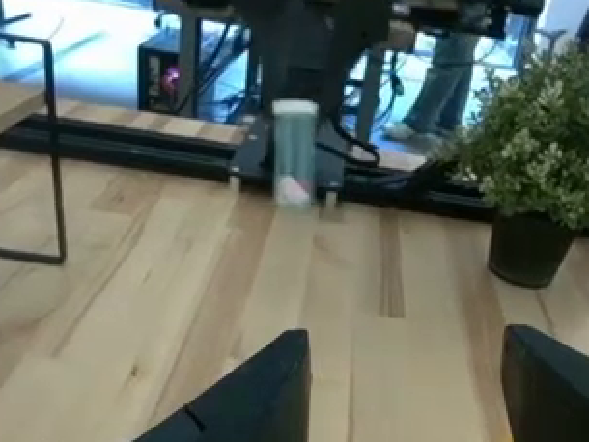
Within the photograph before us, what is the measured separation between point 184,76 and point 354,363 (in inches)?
71.44

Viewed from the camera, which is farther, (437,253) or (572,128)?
(437,253)

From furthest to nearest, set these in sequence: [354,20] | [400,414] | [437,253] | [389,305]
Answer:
[437,253], [389,305], [400,414], [354,20]

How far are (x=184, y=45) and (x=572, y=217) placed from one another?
1.784 meters

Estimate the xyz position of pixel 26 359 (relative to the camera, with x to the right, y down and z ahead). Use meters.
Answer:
(-0.178, 0.093, 0.428)

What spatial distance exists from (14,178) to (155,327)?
0.944ft

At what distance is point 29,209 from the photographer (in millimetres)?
609

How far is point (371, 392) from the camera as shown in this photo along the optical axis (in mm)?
433

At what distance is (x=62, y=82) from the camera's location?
130.87 inches

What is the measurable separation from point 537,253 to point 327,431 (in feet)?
0.922

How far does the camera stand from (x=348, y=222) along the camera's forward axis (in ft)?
2.174

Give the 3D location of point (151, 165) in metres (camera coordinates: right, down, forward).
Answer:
(-0.158, -0.062, 0.722)

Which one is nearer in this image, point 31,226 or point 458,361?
point 458,361

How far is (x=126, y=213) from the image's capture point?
2.062 ft

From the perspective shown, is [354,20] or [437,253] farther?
[437,253]

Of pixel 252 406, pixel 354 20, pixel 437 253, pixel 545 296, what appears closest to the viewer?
pixel 252 406

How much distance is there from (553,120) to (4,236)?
0.472m

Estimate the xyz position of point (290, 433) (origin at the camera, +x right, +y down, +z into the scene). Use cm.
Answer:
(0.0, 2.9, 8.5)

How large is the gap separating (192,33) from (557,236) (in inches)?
67.52

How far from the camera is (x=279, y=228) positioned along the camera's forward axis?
636mm

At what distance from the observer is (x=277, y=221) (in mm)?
648

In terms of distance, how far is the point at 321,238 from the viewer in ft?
2.050

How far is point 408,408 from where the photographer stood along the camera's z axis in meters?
0.422
